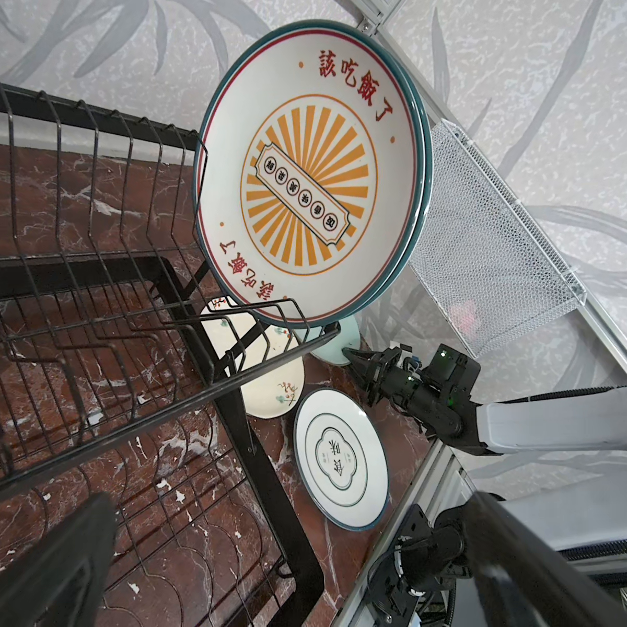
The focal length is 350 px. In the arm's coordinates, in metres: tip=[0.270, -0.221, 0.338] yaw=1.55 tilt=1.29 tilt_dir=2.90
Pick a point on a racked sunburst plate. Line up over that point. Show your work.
Racked sunburst plate: pixel (311, 164)
Going straight down, the gripper lands at: (49, 609)
Error right in the picture ~ 0.027 m
Error up in the picture ~ 0.232 m
Picture right, in the arm's axes = (cos(yaw), sin(yaw)) = (cos(1.55), sin(1.55)) = (0.021, 1.000)
Picture up, in the arm's axes = (-sin(yaw), cos(yaw)) = (-1.000, 0.021)
Move = error right * picture right + error up * picture up = 0.027 * (0.021, 1.000) + 0.232 * (-1.000, 0.021) = (-0.231, 0.032) m
Target = tip + move = (0.270, -0.221) + (-0.231, 0.032) = (0.039, -0.189) m
Distance to move = sqrt((-0.231)**2 + 0.032**2) = 0.233 m
Already lined up (within 0.02 m)? 0.233 >= 0.02, so no
